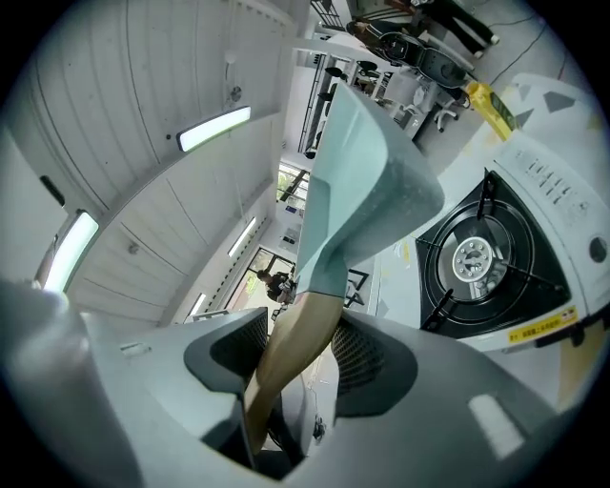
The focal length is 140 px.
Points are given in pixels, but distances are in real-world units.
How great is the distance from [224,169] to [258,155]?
3.881 ft

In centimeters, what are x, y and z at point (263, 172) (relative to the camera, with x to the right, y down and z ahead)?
(-109.7, -192.1, 371.6)

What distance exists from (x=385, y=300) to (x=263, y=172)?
162.90 inches

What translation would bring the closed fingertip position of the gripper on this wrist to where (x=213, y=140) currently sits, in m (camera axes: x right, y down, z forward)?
(-1.199, -1.416, 1.412)

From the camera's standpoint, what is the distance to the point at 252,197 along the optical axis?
11.857ft

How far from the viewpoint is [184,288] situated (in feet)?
7.271

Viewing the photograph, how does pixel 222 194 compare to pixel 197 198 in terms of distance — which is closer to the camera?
pixel 197 198

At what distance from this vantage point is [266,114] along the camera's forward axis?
225.9cm

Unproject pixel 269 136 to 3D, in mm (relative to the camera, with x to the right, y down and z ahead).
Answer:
(-820, -2554, 3006)

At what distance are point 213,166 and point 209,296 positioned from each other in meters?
3.395

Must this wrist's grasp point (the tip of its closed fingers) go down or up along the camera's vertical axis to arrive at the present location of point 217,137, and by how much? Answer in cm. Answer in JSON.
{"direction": "up", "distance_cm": 151.0}

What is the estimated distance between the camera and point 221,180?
7.535 feet

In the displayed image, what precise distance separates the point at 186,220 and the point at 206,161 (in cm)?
95.0

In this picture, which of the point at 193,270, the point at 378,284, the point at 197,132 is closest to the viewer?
the point at 378,284

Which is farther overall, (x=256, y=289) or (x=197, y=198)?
(x=256, y=289)

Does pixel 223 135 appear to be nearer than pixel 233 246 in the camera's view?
Yes

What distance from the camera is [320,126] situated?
7.748ft

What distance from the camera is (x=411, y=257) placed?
369mm

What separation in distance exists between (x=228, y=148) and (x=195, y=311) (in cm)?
310.0

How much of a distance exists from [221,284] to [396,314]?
4.844 meters

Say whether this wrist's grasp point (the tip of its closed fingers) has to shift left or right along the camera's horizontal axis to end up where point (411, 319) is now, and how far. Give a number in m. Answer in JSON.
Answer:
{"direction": "right", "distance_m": 0.266}

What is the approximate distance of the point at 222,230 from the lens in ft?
9.803

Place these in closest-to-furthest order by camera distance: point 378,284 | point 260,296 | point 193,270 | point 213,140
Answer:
point 378,284 < point 213,140 < point 193,270 < point 260,296

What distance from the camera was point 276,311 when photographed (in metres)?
3.789

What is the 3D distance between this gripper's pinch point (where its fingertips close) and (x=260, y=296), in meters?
4.992

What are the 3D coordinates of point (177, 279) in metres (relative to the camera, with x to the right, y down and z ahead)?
(-2.258, 0.674, 2.088)

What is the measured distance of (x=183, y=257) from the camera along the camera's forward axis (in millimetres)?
2098
